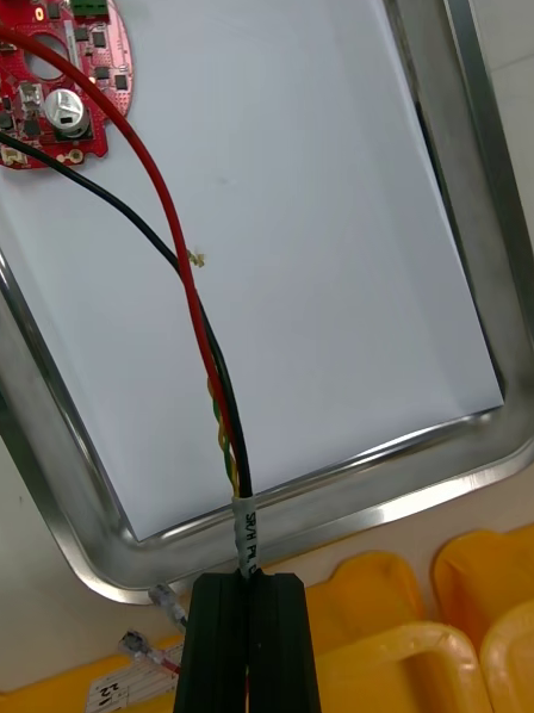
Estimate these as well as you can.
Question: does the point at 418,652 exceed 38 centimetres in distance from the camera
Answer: No

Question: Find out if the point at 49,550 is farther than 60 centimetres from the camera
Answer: No

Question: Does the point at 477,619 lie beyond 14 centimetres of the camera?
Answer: Yes

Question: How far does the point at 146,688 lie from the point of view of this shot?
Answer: About 22.8 centimetres

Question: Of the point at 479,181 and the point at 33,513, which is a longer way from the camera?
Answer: The point at 33,513

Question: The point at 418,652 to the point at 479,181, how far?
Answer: About 22.1 centimetres

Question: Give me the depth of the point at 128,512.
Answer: About 25.3 centimetres

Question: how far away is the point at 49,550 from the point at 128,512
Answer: About 5.1 centimetres

